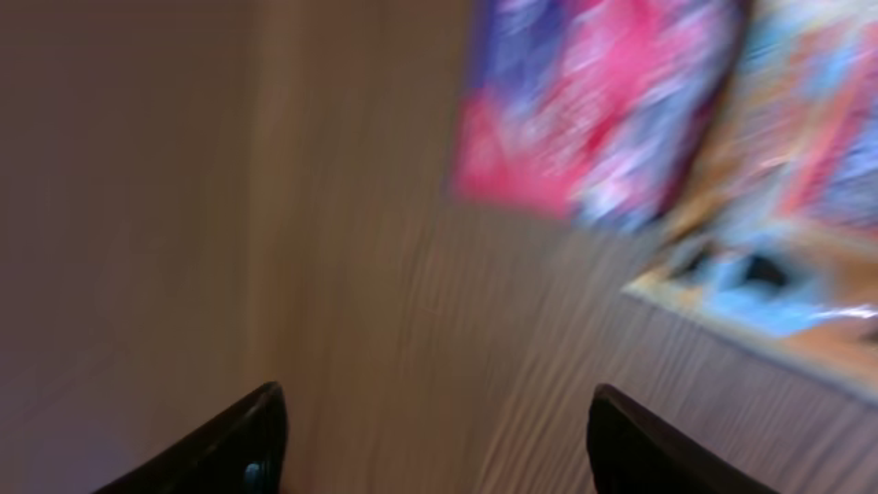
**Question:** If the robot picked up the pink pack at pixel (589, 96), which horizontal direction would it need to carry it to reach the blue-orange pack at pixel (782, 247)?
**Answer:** right

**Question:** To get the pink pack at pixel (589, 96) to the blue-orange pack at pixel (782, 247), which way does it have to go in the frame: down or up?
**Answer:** down

